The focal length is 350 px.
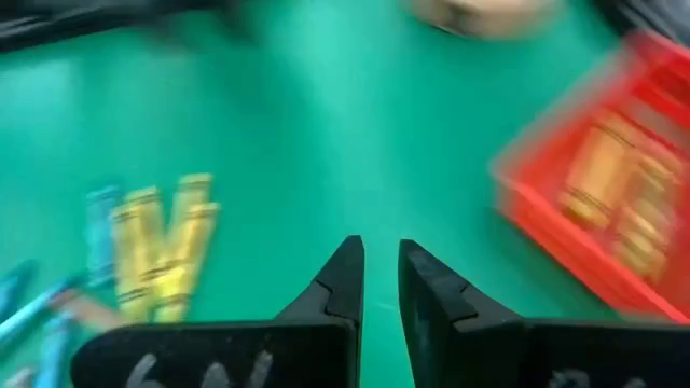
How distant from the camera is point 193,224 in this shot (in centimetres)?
26.1

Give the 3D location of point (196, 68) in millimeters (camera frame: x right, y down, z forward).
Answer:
(-147, -125, 344)

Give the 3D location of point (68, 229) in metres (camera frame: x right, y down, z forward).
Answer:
(-0.216, 0.026, 0.270)

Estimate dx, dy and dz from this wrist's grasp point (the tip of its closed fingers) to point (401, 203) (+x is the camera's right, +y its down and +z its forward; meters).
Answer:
(0.030, -0.013, 0.149)

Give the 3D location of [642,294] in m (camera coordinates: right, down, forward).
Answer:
(0.149, 0.050, 0.176)

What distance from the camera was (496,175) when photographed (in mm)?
260

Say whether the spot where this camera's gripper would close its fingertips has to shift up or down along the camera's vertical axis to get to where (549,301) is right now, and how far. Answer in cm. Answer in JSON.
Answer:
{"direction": "down", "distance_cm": 4.6}

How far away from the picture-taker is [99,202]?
279 mm

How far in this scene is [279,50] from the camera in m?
0.347

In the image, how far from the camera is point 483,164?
10.45 inches

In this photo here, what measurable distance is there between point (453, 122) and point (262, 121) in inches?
6.41

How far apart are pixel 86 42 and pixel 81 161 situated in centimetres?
16.2

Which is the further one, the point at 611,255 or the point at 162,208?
the point at 162,208

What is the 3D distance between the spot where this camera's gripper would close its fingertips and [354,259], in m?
0.023

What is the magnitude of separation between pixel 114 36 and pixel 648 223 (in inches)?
19.86

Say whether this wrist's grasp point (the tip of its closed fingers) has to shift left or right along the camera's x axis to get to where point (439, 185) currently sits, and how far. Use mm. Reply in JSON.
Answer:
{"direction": "right", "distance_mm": 58}

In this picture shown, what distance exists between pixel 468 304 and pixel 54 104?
422 millimetres

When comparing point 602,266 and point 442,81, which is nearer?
point 602,266

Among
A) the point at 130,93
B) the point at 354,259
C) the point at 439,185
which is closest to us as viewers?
the point at 354,259

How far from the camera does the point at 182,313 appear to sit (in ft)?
0.770

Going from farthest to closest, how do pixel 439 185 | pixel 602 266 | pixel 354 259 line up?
1. pixel 439 185
2. pixel 602 266
3. pixel 354 259

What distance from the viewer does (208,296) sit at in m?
0.239

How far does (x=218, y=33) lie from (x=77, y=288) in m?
0.268

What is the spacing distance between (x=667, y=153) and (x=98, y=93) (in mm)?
477

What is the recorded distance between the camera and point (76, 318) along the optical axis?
0.781 feet

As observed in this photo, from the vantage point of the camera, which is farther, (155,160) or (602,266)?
(155,160)

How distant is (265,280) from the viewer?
0.240 m
